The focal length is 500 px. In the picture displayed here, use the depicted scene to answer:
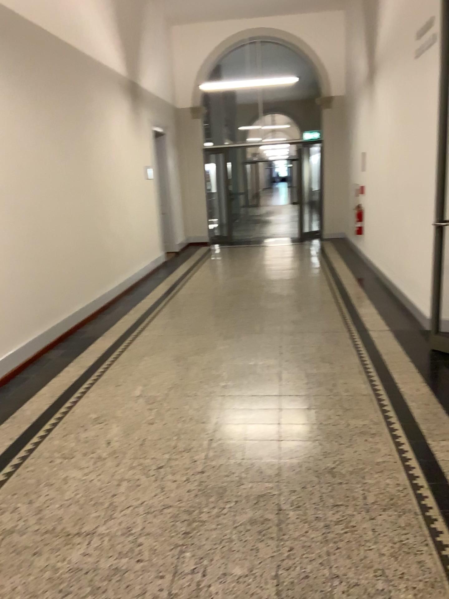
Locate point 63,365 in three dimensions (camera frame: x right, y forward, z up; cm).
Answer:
(-138, 428, -57)

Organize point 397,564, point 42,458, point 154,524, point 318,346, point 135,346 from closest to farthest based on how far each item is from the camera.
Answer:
point 397,564 < point 154,524 < point 42,458 < point 318,346 < point 135,346

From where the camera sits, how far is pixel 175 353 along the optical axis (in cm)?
445

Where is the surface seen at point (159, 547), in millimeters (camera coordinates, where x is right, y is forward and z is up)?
(-278, 2105, -1046)

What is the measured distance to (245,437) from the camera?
2939mm

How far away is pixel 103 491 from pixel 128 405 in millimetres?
989

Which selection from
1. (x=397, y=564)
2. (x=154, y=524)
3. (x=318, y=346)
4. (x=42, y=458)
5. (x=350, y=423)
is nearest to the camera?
(x=397, y=564)

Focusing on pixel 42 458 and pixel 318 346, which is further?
pixel 318 346

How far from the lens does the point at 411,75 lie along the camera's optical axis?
4.75m

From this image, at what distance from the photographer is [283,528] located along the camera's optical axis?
2172mm

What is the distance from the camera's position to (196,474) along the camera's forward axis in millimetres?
2598

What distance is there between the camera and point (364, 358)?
4.04m

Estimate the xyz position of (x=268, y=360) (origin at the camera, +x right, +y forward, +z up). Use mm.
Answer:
(359, 4145, -516)

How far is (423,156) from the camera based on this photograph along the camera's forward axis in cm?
446

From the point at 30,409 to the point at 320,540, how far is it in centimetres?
223

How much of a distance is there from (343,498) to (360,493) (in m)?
0.09

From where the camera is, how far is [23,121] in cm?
436

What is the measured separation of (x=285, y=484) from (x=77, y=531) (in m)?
0.99

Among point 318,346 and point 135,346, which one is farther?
point 135,346

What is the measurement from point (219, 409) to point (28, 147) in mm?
2911

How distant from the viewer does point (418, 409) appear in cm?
316

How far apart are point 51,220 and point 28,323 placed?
1086 millimetres
